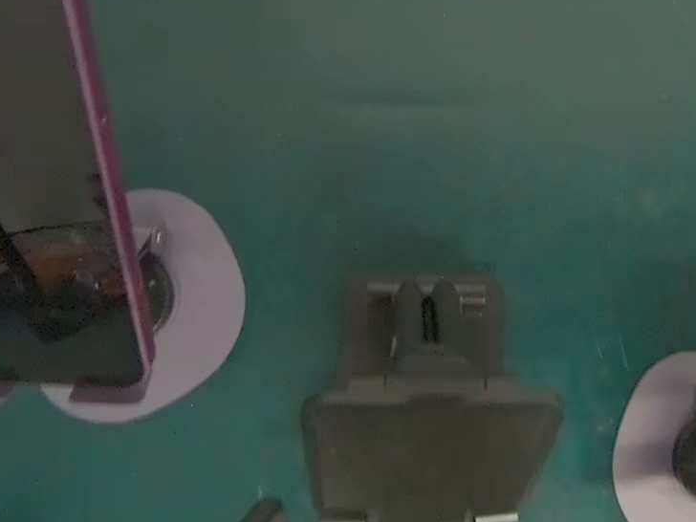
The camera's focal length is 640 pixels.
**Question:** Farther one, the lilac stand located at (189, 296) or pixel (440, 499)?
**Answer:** lilac stand located at (189, 296)

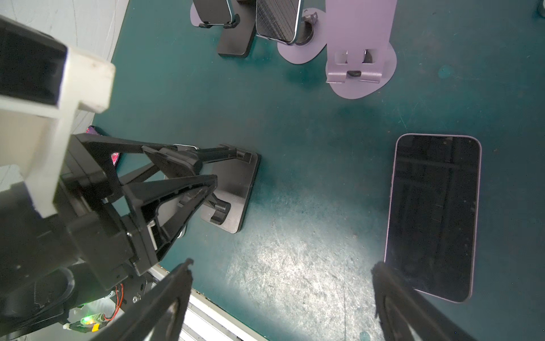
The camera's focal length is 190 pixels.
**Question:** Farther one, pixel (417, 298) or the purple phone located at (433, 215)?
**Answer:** purple phone located at (433, 215)

